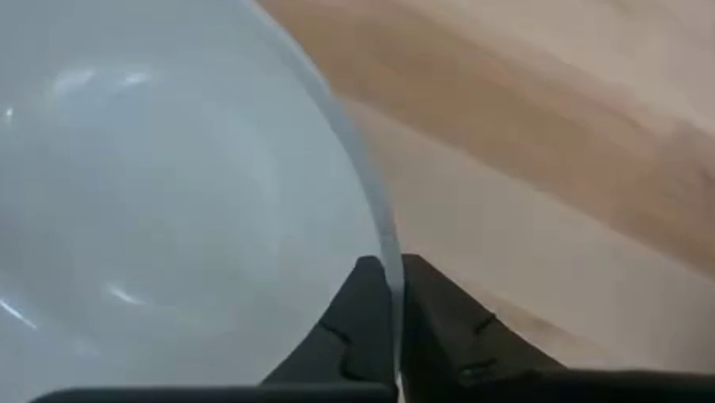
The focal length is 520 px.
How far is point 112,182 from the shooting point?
0.146m

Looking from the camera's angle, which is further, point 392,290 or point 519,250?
point 519,250

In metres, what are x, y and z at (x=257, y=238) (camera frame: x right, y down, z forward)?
(-0.029, 0.010, 0.146)

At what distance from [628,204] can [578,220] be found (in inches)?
0.68

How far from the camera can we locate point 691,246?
191 millimetres

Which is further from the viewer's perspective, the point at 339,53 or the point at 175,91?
the point at 339,53

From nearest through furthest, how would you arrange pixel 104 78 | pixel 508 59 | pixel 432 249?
pixel 104 78, pixel 508 59, pixel 432 249

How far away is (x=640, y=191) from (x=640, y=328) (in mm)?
55

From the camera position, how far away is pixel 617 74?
0.578ft

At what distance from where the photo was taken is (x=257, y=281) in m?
0.149

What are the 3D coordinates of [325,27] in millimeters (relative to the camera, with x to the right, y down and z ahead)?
(-11, -61, 180)

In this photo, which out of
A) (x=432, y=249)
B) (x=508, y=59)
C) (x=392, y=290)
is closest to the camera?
(x=392, y=290)

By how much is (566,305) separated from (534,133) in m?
0.068

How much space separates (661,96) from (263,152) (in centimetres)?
13.5

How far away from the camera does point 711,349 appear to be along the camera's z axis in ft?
0.663

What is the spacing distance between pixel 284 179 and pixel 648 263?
14.1cm

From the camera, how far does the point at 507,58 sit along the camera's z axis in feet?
0.583

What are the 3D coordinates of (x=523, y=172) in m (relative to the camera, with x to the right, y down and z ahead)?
(0.059, -0.010, 0.189)

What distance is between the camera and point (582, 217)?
0.629ft

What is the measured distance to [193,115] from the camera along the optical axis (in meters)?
0.138

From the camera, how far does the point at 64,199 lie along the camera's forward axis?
14.8 cm

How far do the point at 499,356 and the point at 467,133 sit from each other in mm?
130

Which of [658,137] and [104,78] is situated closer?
[104,78]
